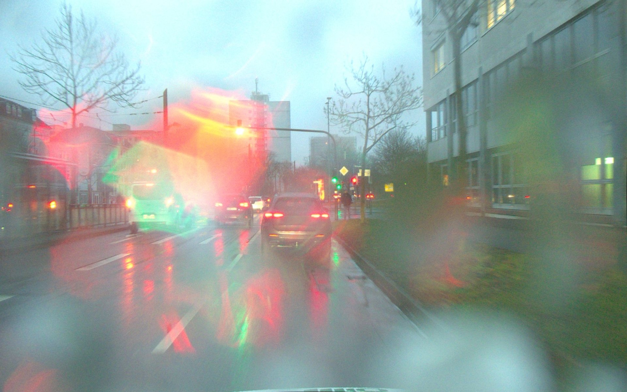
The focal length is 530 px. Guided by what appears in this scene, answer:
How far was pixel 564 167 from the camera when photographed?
20814 mm

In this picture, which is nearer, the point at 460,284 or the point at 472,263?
the point at 460,284

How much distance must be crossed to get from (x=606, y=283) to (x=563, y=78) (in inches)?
594

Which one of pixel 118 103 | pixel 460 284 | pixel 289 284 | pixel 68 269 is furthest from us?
pixel 118 103

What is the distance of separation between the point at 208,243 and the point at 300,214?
5556mm

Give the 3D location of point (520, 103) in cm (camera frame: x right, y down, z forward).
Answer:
(843, -357, 2209)

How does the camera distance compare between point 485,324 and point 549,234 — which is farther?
point 549,234

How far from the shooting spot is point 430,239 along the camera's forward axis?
532 inches

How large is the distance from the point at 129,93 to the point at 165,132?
13.6 meters

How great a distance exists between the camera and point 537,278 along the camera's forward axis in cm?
725

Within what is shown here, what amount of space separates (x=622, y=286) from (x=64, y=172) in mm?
18228

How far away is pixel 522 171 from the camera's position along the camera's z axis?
22.7 m

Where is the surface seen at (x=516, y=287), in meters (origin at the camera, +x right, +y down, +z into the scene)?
(2.56, 1.17, 6.82)

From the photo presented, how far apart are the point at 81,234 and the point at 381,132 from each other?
12819mm

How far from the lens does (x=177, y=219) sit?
2221 centimetres

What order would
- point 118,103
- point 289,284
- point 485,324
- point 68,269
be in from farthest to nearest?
1. point 118,103
2. point 289,284
3. point 68,269
4. point 485,324

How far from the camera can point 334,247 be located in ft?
43.0

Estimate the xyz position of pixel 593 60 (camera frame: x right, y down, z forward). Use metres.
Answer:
(8.70, -3.98, 16.68)

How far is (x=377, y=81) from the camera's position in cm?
2343

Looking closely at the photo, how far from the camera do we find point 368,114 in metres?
22.4

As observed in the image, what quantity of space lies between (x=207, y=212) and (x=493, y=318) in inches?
853

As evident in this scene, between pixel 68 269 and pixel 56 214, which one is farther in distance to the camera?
pixel 56 214

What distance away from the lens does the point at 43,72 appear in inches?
827
